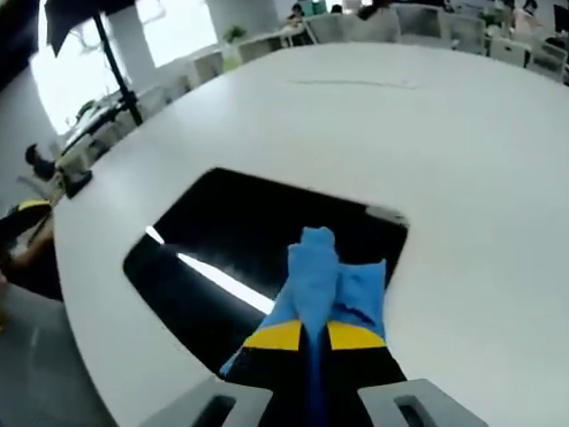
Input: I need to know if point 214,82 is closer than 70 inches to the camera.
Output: yep
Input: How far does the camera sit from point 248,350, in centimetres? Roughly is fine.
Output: It's roughly 8 centimetres from the lens.
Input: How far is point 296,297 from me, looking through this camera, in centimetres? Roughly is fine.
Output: The depth is 11 centimetres.
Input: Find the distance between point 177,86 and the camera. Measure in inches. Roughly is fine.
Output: Close to 155 inches.
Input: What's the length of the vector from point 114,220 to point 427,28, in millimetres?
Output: Close to 2169 millimetres.
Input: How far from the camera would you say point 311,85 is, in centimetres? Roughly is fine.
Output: Somewhere near 44 centimetres.
